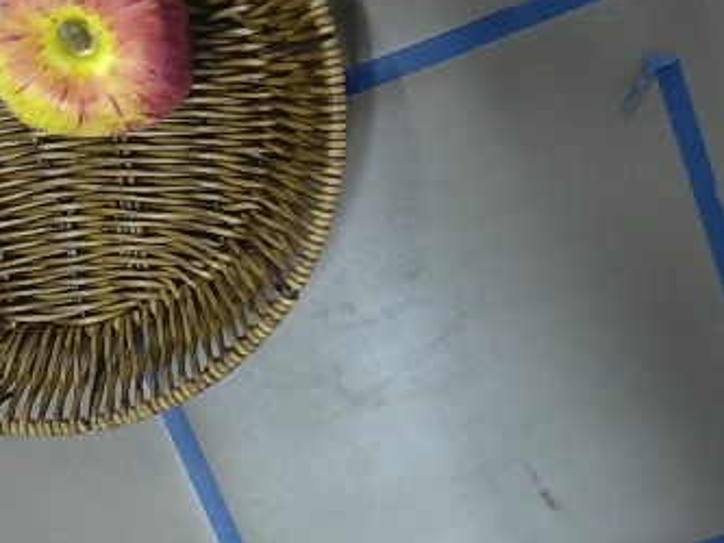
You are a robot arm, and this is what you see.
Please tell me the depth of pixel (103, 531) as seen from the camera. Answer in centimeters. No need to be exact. Roughly 37 cm
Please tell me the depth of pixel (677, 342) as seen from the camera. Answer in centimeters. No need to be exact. Roughly 35 cm
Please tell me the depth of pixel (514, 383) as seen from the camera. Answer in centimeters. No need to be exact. Roughly 35 cm
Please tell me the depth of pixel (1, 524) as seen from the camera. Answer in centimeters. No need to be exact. Roughly 37 cm
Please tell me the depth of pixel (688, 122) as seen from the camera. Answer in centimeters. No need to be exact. Roughly 33 cm
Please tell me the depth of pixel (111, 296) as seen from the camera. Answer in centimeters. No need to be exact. Roughly 35 cm
